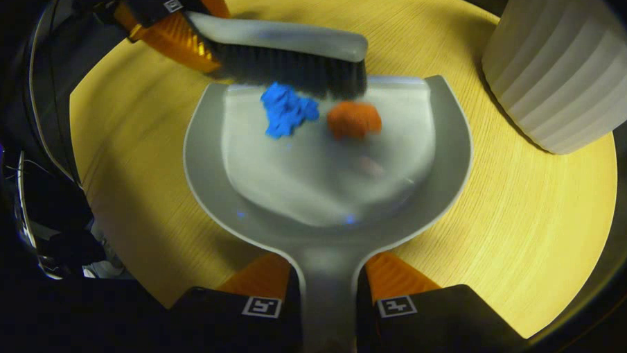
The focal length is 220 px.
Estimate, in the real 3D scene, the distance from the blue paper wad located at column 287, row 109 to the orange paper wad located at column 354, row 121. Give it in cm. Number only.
5.3
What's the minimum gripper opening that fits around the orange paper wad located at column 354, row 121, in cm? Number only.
4.1
